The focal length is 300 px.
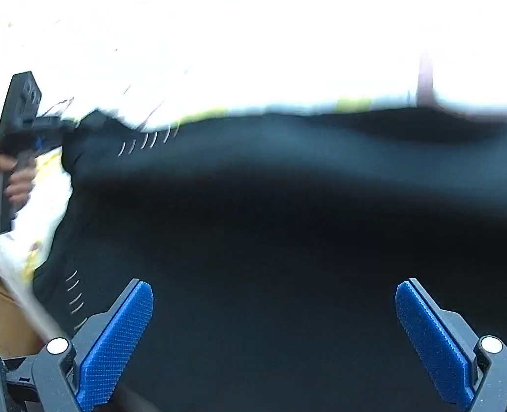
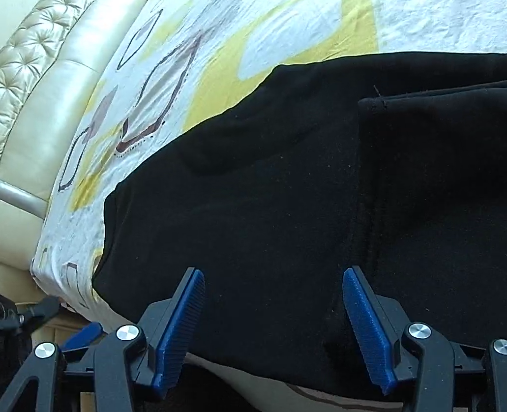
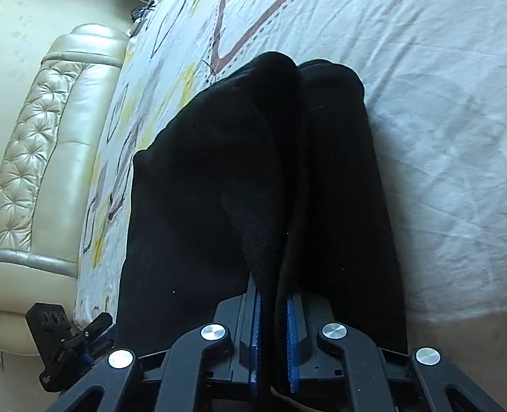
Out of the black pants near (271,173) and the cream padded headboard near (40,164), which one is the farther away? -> The cream padded headboard
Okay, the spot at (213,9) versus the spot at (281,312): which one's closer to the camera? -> The spot at (281,312)
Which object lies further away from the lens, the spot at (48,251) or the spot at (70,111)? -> The spot at (70,111)
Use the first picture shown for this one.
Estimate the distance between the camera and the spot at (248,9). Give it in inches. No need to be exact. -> Around 20 inches
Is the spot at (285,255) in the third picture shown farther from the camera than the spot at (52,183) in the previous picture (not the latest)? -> No
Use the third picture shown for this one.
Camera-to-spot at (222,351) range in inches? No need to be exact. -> Around 3 inches
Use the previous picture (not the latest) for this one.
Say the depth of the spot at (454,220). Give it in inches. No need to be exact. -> Around 4 inches
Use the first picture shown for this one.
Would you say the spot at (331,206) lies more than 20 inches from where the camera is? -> No
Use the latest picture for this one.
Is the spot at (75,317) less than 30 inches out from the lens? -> No
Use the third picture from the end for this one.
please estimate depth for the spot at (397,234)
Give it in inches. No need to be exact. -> Around 6 inches
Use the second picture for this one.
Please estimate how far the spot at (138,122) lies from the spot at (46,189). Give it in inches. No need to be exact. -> Around 28 inches
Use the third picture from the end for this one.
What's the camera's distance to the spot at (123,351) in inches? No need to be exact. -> Around 3 inches
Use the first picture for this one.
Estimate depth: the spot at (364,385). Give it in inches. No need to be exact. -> Around 5 inches
